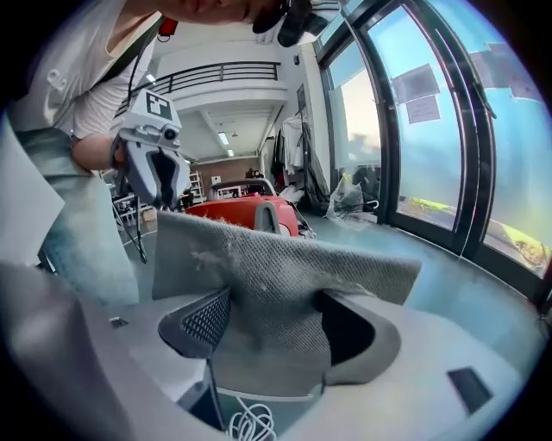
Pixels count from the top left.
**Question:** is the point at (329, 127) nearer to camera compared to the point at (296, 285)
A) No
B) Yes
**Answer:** A

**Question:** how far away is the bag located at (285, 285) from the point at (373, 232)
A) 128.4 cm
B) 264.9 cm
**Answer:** A

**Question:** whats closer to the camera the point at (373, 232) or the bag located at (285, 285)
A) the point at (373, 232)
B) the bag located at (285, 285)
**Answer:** B

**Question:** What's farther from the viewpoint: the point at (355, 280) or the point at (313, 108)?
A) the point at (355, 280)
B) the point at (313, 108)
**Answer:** B

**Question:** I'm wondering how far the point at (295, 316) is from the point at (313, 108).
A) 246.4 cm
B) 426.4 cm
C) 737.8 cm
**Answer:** A

